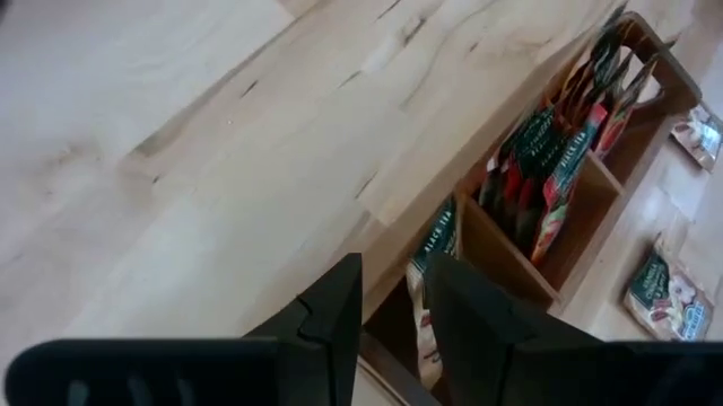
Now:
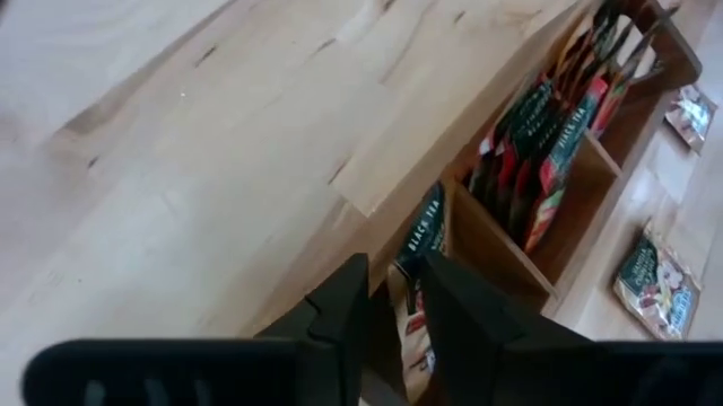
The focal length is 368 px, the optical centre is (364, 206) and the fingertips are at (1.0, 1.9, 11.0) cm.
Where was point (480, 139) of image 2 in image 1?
[488, 158]
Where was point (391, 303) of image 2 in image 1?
[410, 299]
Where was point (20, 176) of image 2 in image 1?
[99, 192]
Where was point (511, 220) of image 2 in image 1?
[518, 231]
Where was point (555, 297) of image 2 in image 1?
[558, 302]
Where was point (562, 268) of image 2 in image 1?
[566, 277]
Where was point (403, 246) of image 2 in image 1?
[420, 248]
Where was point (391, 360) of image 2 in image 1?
[408, 348]
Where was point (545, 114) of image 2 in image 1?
[547, 137]
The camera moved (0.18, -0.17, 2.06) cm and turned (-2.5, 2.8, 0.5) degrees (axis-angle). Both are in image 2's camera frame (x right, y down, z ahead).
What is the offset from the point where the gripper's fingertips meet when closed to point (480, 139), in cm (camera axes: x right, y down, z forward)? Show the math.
Match in image 1: (488, 158)
Lens distortion: small
Without the rotation = (488, 158) rotated by (2.5, -2.8, -0.5) degrees = (469, 141)
Parallax in x = 469 - 480 = -11 px
Pixels from centre = 469 - 364 = 105 px
Depth = (focal length · move right - pixels from centre · move ahead) / parallax = (368 · 0.18 - 105 · 2.06) / (-11) = (66.24 - 216.3) / (-11) = -150.06 / (-11) = 13.6 cm
Right of the camera = (x - centre x) · depth / focal length = (480 - 364) · 13.6 / 368 = 4.3 cm
Down from the camera = (y - centre y) · depth / focal length = (139 - 206) · 13.6 / 368 = -2.5 cm
From the fingertips = (right, down, depth) - fingertips = (4.3, -2.5, 13.6) - (1.0, 1.9, 11.0) = (3.3, -4.4, 2.6) cm
Between the fingers? no
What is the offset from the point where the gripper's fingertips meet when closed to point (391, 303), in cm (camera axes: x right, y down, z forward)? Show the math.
Match in image 1: (410, 299)
Lens distortion: small
Without the rotation = (410, 299) rotated by (2.5, -2.8, -0.5) degrees = (392, 281)
Parallax in y = 281 - 303 = -22 px
Pixels from centre = 281 - 206 = 75 px
Depth = (focal length · move down - pixels from centre · move ahead) / parallax = (368 · (-0.17) - 75 · 2.06) / (-22) = (-62.56 - 154.5) / (-22) = -217.06 / (-22) = 9.9 cm
Right of the camera = (x - centre x) · depth / focal length = (391 - 364) · 9.9 / 368 = 0.7 cm
Down from the camera = (y - centre y) · depth / focal length = (303 - 206) · 9.9 / 368 = 2.6 cm
From the fingertips = (right, down, depth) - fingertips = (0.7, 2.6, 9.9) - (1.0, 1.9, 11.0) = (-0.3, 0.7, -1.1) cm
Between the fingers? yes
